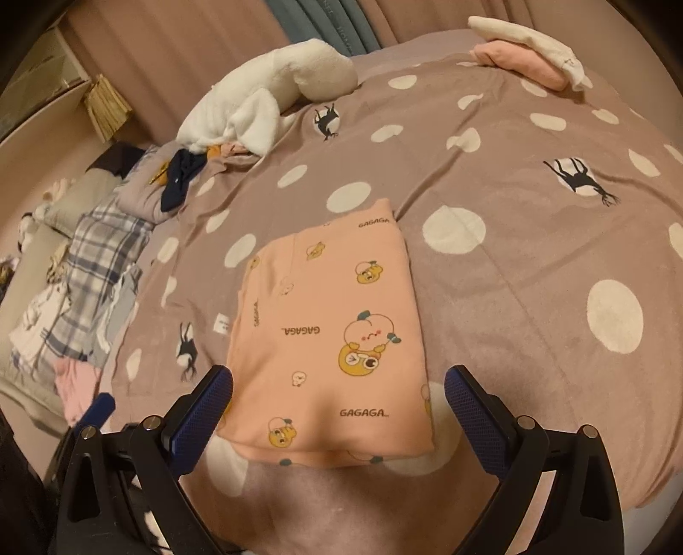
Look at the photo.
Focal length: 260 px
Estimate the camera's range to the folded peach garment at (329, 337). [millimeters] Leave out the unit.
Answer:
196
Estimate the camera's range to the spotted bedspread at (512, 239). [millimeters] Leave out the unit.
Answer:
196
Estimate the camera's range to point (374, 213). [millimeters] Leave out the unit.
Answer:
250
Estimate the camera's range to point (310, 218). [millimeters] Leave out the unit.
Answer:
341
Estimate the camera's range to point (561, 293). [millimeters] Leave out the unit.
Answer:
153
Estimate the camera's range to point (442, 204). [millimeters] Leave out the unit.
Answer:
253
